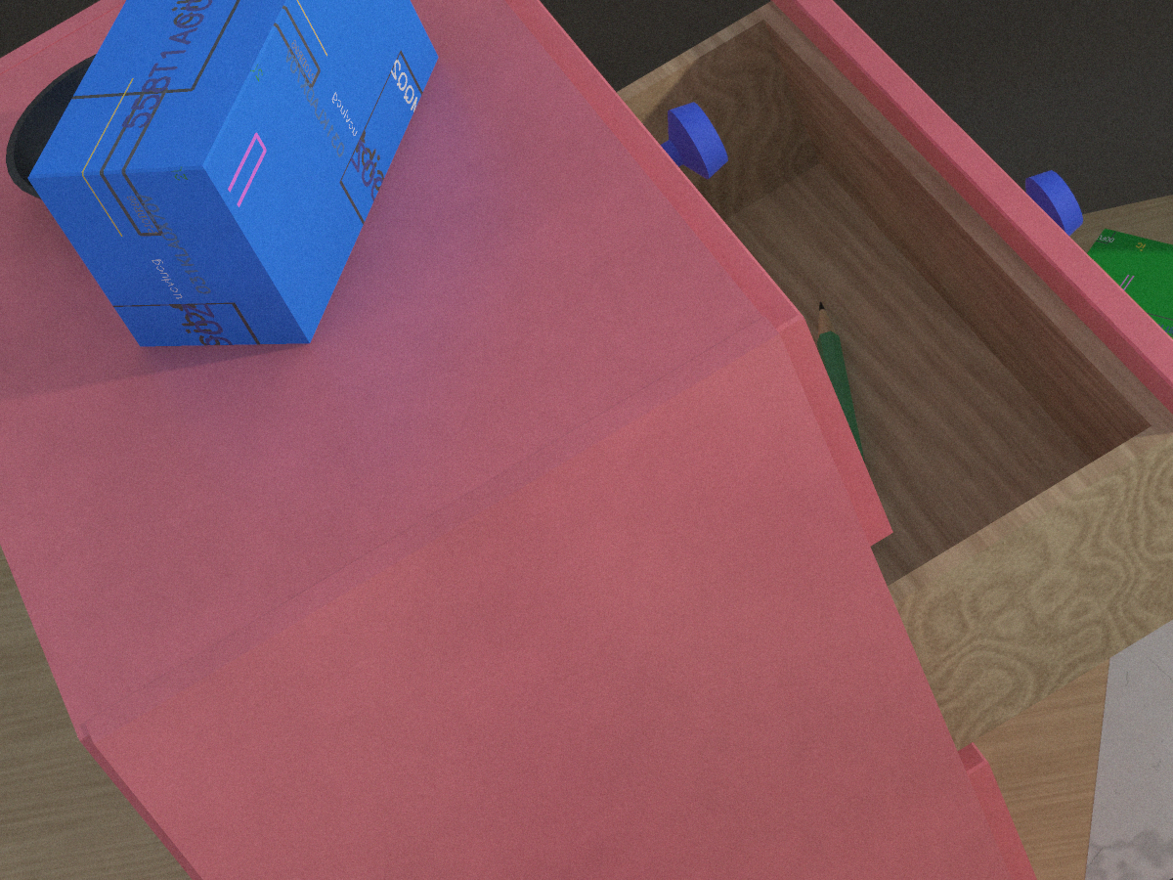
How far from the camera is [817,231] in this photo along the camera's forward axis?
116.6 centimetres

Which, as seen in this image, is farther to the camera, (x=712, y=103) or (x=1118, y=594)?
(x=712, y=103)

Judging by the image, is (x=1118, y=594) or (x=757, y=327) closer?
(x=757, y=327)

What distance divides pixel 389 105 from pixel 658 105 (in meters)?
0.25

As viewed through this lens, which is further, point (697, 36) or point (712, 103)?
point (697, 36)

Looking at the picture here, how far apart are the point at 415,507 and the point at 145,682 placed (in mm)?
92

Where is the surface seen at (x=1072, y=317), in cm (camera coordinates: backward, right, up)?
(-96.9, 17.0, 4.3)

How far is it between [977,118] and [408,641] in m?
0.82

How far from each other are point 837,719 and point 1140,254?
506 mm

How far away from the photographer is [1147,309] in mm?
1318

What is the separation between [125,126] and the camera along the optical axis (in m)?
0.84

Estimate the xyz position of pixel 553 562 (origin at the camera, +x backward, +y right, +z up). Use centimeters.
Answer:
(-81.4, -1.0, -3.6)

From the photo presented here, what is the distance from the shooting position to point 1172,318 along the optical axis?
1309mm

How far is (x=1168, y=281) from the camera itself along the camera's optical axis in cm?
132.5

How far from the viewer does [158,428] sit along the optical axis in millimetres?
864

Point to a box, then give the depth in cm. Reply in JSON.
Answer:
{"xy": [232, 158], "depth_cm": 82.5}

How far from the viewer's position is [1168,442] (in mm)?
920

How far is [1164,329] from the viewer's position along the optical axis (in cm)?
130.6
